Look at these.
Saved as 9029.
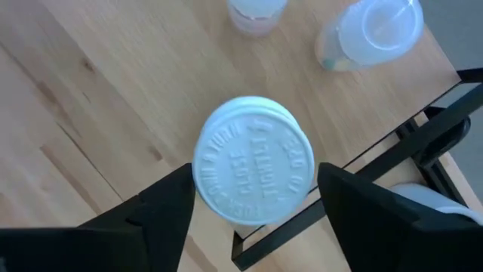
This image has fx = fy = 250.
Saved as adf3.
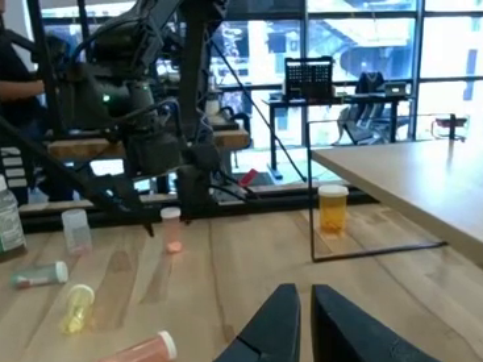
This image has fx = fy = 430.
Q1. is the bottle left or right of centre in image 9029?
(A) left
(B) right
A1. B

